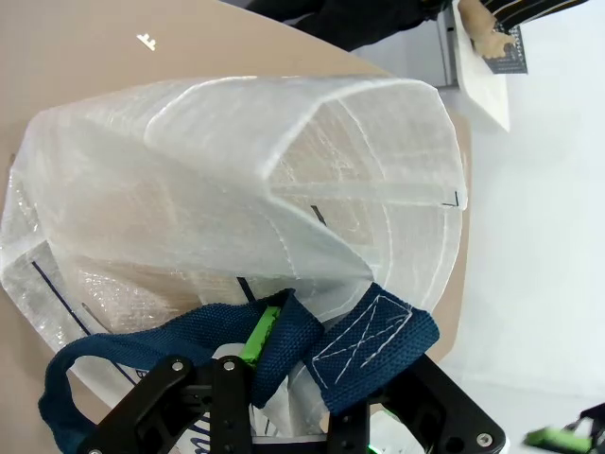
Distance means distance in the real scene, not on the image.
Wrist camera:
[request] The spot at pixel (121, 87) and the spot at pixel (210, 381): distance?
[reply] As the crow flies, the spot at pixel (121, 87) to the spot at pixel (210, 381) is 0.254 metres.
[request] The spot at pixel (552, 183) and the spot at pixel (536, 340): distance?
[reply] As the crow flies, the spot at pixel (552, 183) to the spot at pixel (536, 340) is 0.621 metres.
[request] The spot at pixel (455, 306) and the spot at pixel (427, 378): distance?
[reply] As the crow flies, the spot at pixel (455, 306) to the spot at pixel (427, 378) is 0.793 metres.
[request] ok so the spot at pixel (455, 306) and the spot at pixel (552, 183), which one is further away from the camera in this shot
[reply] Looking at the spot at pixel (455, 306) and the spot at pixel (552, 183), the one further back is the spot at pixel (552, 183).
